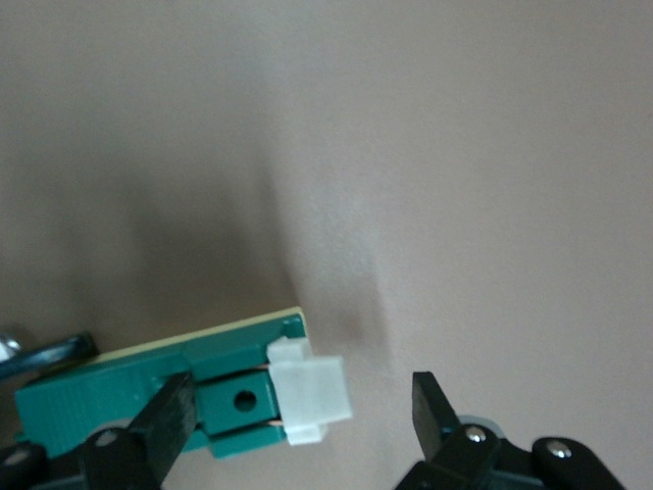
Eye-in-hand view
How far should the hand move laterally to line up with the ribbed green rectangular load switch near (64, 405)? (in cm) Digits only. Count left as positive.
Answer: +9.8
